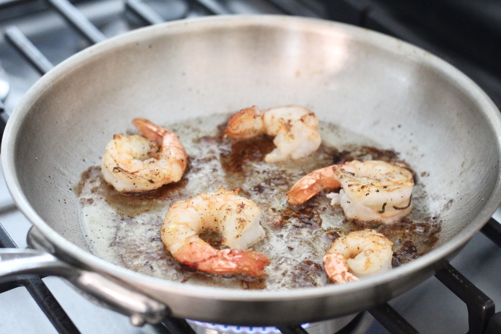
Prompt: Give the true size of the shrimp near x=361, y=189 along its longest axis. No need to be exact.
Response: ~6 cm.

